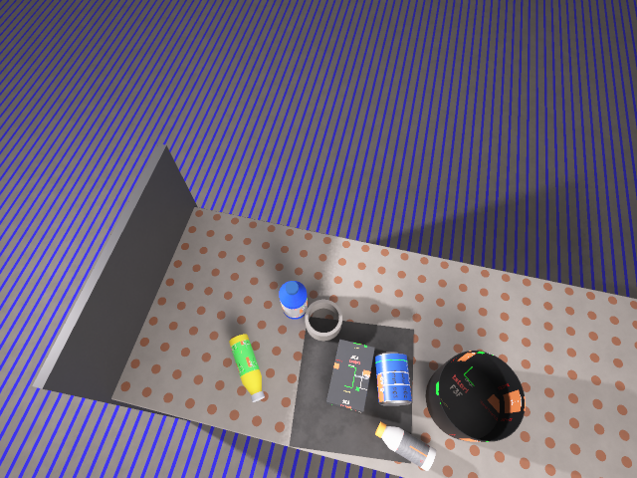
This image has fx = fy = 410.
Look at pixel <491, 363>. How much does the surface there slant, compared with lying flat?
approx. 89°
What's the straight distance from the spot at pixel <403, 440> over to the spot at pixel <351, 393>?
approx. 144 millimeters
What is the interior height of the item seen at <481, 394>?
approx. 123 millimeters
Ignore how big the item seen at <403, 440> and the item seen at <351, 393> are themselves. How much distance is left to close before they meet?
approx. 44 millimeters
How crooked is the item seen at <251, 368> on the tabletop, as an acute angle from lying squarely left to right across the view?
approx. 67°
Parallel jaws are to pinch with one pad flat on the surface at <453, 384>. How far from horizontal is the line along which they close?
approx. 90°
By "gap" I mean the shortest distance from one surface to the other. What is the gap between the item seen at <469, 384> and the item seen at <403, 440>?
approx. 44 millimeters
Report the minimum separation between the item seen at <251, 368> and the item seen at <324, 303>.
approx. 141 millimeters
